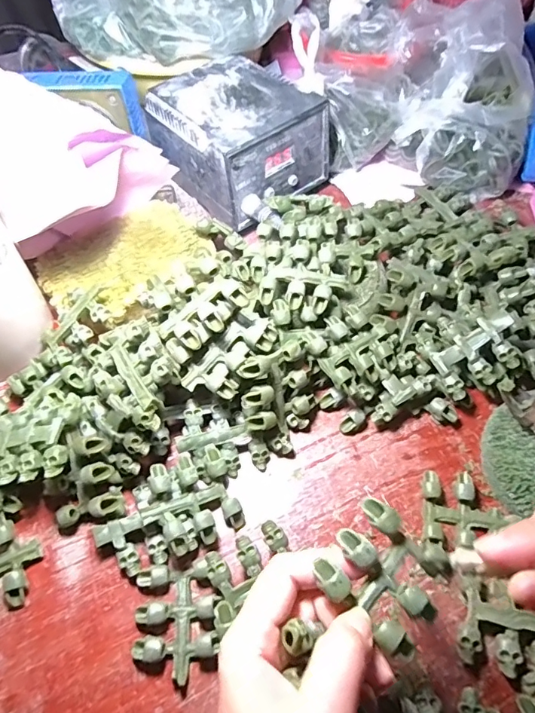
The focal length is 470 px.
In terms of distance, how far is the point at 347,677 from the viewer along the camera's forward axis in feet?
0.592

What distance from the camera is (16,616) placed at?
0.966ft

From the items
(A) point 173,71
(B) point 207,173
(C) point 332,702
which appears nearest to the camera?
(C) point 332,702

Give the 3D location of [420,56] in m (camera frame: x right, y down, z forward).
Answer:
(0.147, -0.288, 0.453)

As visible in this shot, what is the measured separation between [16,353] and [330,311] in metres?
0.247

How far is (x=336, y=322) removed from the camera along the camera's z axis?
344mm

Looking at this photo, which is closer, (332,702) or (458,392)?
(332,702)

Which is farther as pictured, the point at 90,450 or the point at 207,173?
the point at 207,173

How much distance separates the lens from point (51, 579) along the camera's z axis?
0.304 m

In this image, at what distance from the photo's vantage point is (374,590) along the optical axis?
225 mm

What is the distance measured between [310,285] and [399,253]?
113mm

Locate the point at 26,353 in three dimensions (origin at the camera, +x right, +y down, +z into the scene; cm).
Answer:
(-19.2, -0.3, 37.6)

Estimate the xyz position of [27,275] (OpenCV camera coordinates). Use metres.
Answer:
(-0.185, -0.063, 0.364)

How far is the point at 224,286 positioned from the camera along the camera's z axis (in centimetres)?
31.6

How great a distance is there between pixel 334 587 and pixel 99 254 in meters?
0.311

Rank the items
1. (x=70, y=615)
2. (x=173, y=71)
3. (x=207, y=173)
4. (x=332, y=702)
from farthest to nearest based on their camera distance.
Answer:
1. (x=173, y=71)
2. (x=207, y=173)
3. (x=70, y=615)
4. (x=332, y=702)

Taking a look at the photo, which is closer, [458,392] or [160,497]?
[160,497]

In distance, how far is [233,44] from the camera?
0.452m

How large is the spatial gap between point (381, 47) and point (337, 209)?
0.208 metres

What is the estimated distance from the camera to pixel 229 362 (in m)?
0.318

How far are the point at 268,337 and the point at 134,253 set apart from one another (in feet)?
0.469

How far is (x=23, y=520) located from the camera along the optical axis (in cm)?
32.4

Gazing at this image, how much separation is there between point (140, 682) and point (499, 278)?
386 millimetres
